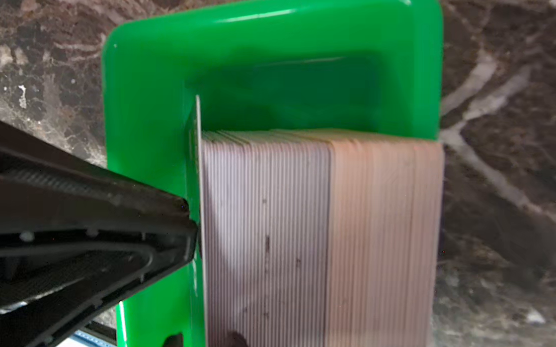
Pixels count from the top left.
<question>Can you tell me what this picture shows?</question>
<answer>A black gripper reaches toward a tightly packed row of thin, pale card-like pieces in a bright green plastic container on a dark, veined, marble-like surface.</answer>
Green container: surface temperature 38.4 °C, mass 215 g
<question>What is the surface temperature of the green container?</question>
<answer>The green container's surface temperature is 38.4 °C.</answer>
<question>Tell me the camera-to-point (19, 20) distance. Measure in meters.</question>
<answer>0.154 m</answer>
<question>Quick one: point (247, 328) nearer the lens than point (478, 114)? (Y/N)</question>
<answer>Y</answer>
